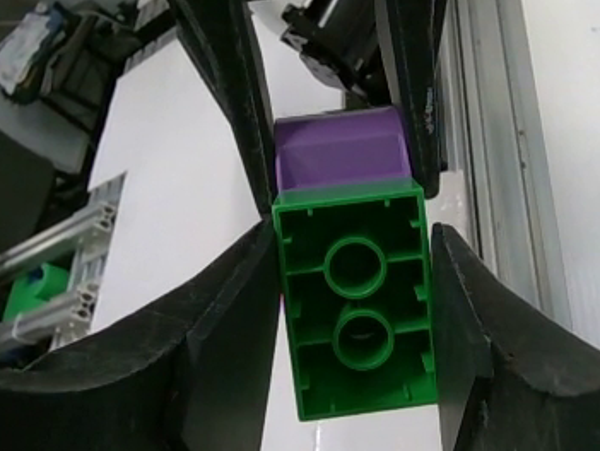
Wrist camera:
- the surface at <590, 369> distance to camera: 7.0 centimetres
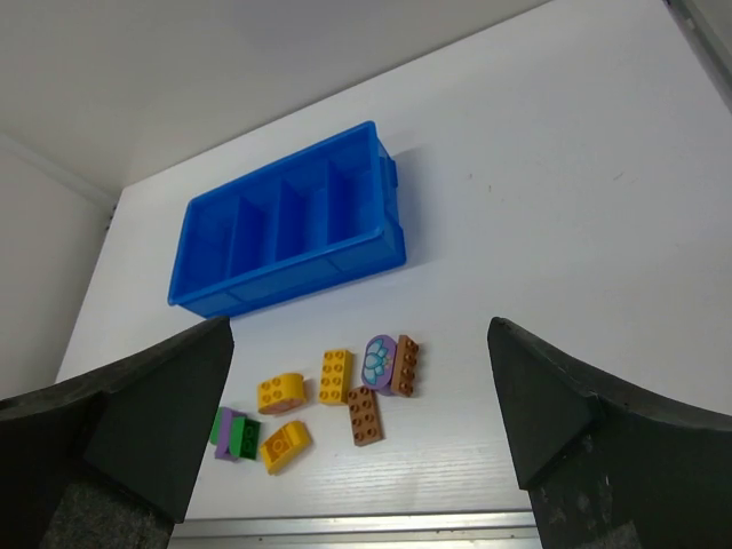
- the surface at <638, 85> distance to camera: 55.1 centimetres
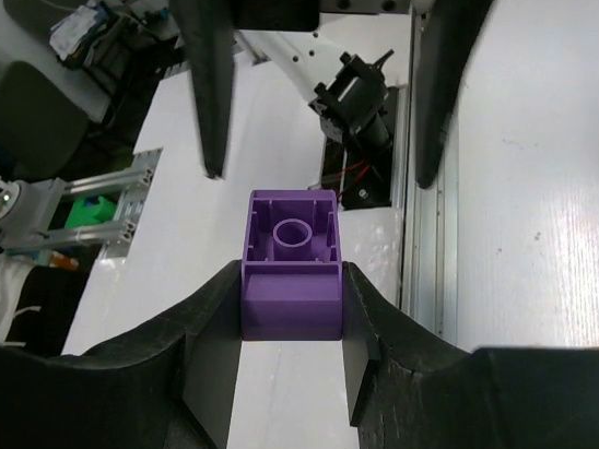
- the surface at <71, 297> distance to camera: 94.5 centimetres
